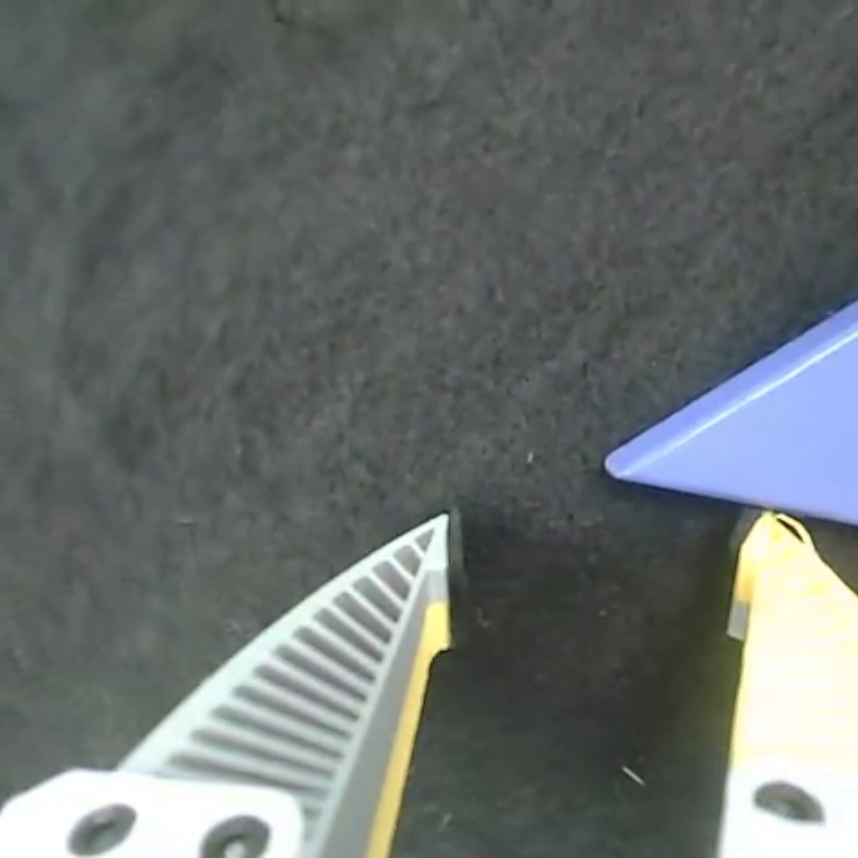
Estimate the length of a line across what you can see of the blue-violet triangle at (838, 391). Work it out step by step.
Physical size ≈ 3.2 cm
Edges: (815, 515), (856, 301)
Size in pixels = √((856 − 815)² + (515 − 301)²) = 218 px
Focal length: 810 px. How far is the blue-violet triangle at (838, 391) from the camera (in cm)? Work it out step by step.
Depth = focal length × physical size / size in pixels = 810 × 3.2 / 218 = 11.9 cm
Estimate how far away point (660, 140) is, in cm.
11.1
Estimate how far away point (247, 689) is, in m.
0.089
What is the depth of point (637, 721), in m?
0.133
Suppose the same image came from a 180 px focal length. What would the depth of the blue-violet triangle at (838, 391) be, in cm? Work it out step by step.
Depth = focal length × physical size / size in pixels = 180 × 3.2 / 218 = 2.6 cm
